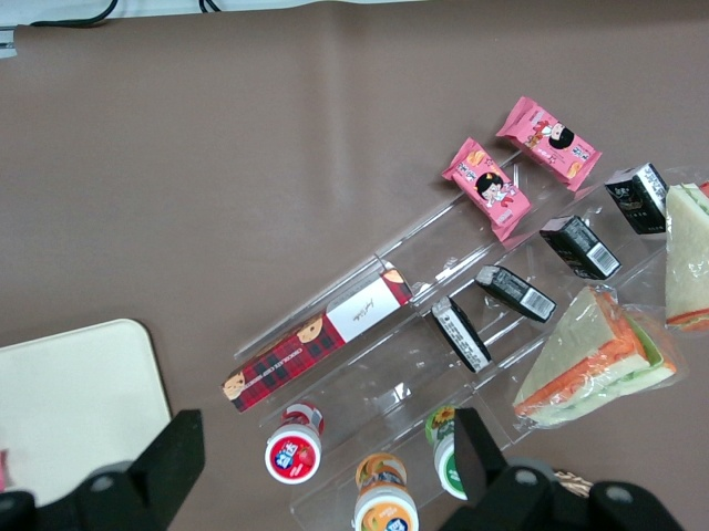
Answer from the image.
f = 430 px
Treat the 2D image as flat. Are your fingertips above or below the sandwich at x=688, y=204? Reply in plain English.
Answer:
The fingertips appear below the sandwich at x=688, y=204 in the 2D image.
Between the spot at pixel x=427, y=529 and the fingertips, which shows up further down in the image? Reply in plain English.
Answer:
The spot at pixel x=427, y=529 is further down in the image.
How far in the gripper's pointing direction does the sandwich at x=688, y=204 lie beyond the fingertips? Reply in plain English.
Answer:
The sandwich at x=688, y=204 is 26.5 cm ahead.
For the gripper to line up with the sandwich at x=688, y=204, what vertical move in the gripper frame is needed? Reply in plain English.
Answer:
8.0 cm up relative to the gripper axis.
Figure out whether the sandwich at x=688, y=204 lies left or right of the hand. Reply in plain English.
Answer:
That's right.
